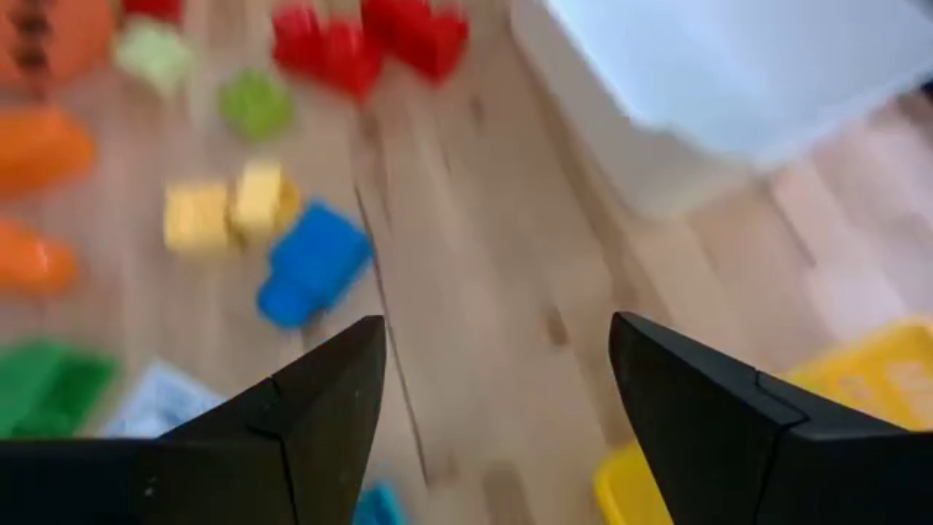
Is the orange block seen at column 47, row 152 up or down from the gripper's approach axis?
In the end effector's frame, the vertical direction toward the orange block seen at column 47, row 152 is up.
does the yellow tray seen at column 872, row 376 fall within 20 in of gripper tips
Yes.
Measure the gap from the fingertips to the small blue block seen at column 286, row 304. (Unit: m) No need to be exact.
roughly 0.15 m
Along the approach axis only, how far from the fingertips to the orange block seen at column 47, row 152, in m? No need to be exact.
I'd say 0.16 m.
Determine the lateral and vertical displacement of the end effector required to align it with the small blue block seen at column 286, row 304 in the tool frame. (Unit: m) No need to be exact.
It's 0.09 m to the left and 0.04 m down in the gripper's frame.
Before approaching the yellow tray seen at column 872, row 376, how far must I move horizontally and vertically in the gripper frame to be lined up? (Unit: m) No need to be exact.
To line the gripper up with the yellow tray seen at column 872, row 376 in its own frame, it should move 0.16 m to the right and 0.06 m down.
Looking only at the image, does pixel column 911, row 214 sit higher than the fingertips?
Yes.
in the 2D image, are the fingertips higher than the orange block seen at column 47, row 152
No.
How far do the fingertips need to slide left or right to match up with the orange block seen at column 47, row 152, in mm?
238 mm to the left or so.
